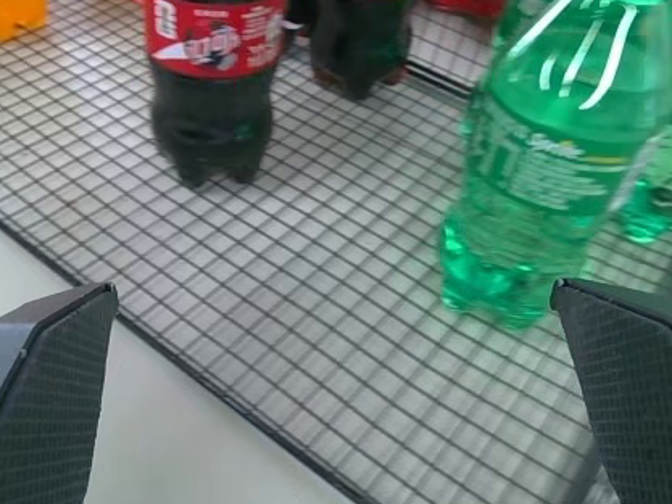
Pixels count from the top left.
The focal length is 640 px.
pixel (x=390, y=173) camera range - 348 millimeters.
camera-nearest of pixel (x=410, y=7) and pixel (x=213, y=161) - Pixel (x=213, y=161).
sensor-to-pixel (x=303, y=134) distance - 361 millimeters.
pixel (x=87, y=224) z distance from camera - 289 millimeters.
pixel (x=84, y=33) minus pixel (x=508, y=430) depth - 159 millimeters.
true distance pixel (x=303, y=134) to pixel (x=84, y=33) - 171 millimeters.
